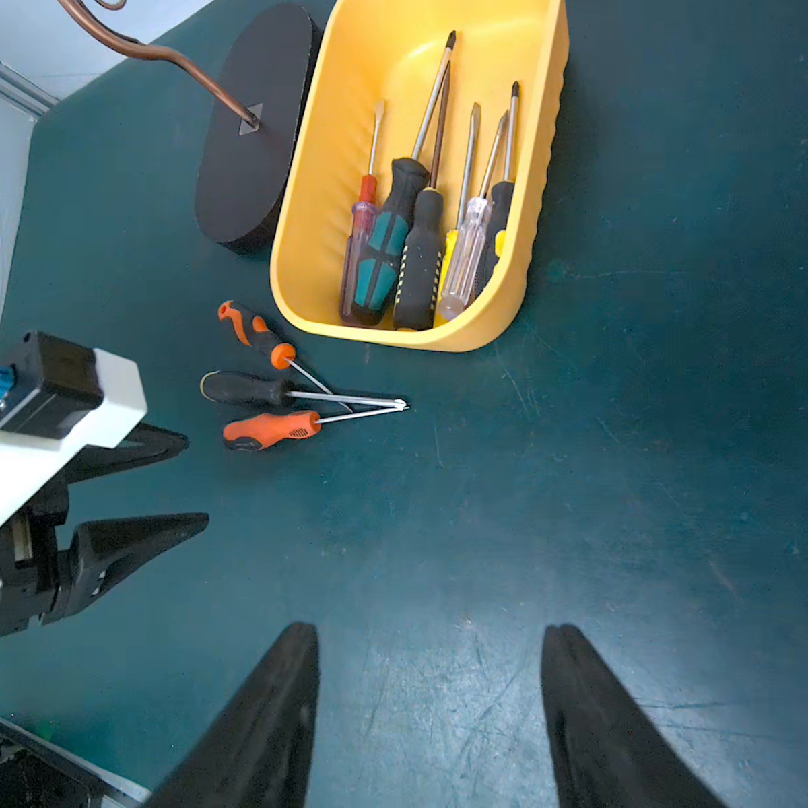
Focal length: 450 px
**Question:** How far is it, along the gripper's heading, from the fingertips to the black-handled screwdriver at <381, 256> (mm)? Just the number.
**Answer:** 253

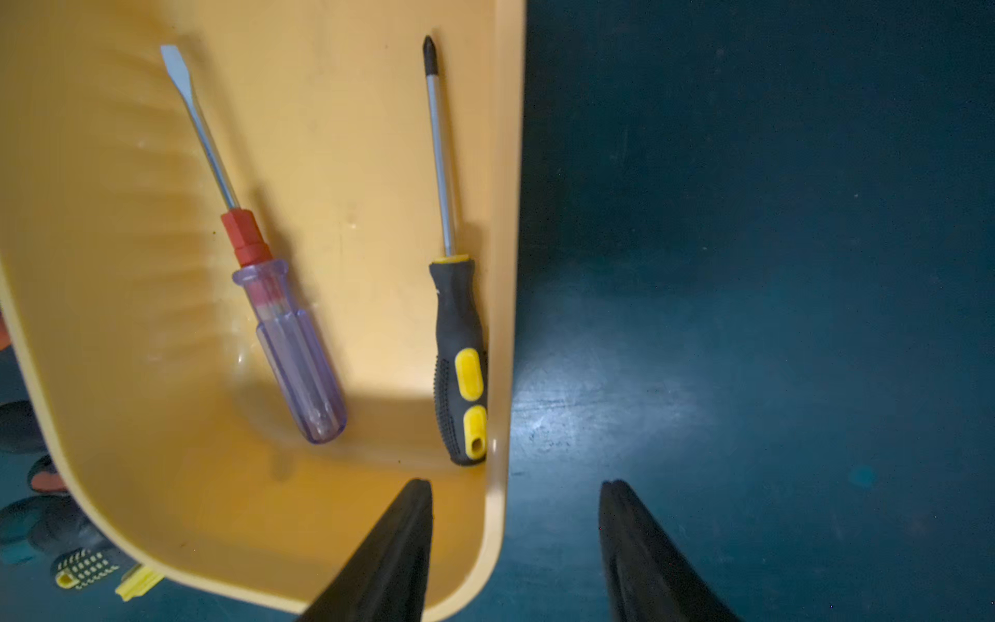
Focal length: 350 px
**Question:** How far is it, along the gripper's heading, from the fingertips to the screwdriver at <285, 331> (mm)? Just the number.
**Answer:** 71

